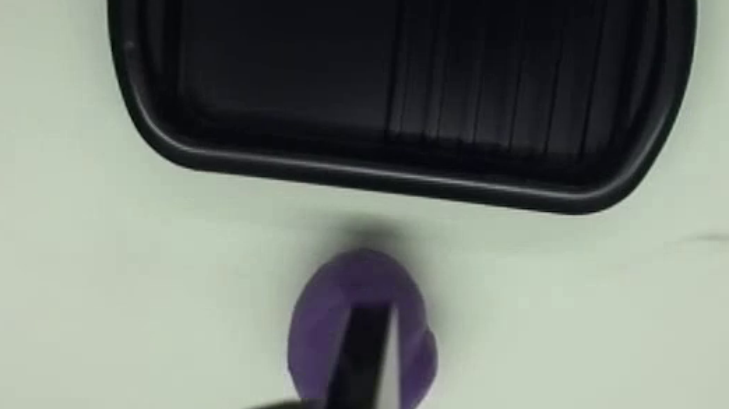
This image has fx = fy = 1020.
Tell me how far into the scene the surface at (147, 123) sits, measured from the camera. [millimeters] Roughly is fine. Format: JSON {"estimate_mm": 491}
What depth would a depth sensor at the camera report for the black tray at (267, 13) in millimeters? Roughly is fine. Format: JSON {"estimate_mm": 487}
The black tray at (267, 13) is how far from the surface at (386, 155) in millimeters? Roughly is fine. Format: JSON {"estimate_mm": 87}
Give me the direct distance from the surface at (395, 101) to the surface at (147, 123). [millimeters] Roughly is fine. Format: JSON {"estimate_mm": 116}
